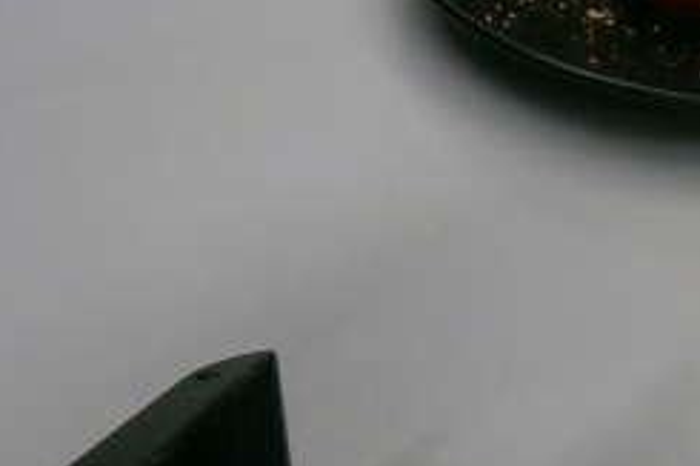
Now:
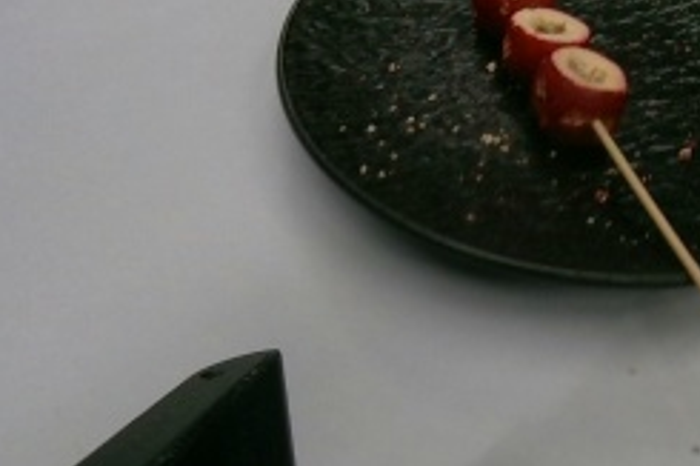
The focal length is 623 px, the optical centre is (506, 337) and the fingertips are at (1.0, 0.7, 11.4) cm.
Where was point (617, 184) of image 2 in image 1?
out of view
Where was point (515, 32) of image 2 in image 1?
out of view
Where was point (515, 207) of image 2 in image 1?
[630, 62]
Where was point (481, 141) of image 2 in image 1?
[587, 15]
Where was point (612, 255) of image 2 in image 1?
out of view
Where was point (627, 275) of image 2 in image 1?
out of view
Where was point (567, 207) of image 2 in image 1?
[677, 64]
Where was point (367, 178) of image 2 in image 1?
[492, 24]
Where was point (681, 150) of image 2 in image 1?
out of view
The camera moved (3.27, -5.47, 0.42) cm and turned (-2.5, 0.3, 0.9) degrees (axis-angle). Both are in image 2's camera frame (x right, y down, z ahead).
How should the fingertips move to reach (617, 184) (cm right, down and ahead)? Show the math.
In image 1: out of view, so can't triangulate
Depth by eye: about 19.2 cm
Right of the camera = (x - centre x) * depth / focal length = (617 - 506) * 19.2 / 623 = 3.4 cm
Down from the camera = (y - centre y) * depth / focal length = (184 - 337) * 19.2 / 623 = -4.7 cm
Offset = (right, down, depth) - fingertips = (3.4, -4.7, 19.2) - (1.0, 0.7, 11.4) = (2.4, -5.4, 7.8) cm
Is that point where the fingertips would close? no
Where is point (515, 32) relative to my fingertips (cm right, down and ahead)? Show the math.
In image 1: out of view, so can't triangulate
Depth by eye: about 20.3 cm
Right of the camera = (x - centre x) * depth / focal length = (515 - 506) * 20.3 / 623 = 0.3 cm
Down from the camera = (y - centre y) * depth / focal length = (32 - 337) * 20.3 / 623 = -9.9 cm
Offset = (right, down, depth) - fingertips = (0.3, -9.9, 20.3) - (1.0, 0.7, 11.4) = (-0.7, -10.6, 8.9) cm
Is that point where the fingertips would close? no
